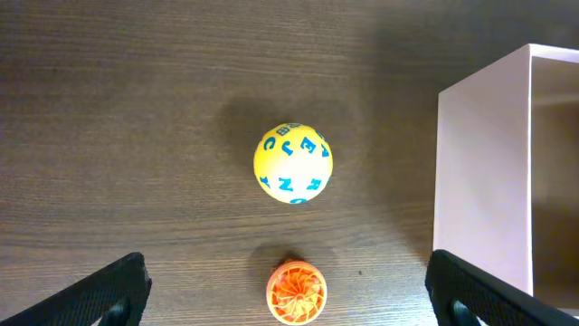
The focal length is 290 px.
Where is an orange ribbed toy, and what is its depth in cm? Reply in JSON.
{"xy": [294, 292], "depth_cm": 24.5}
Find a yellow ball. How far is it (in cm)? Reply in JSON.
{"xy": [294, 163], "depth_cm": 22.0}
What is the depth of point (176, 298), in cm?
25.9
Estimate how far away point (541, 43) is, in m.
0.34
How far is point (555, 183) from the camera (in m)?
0.31
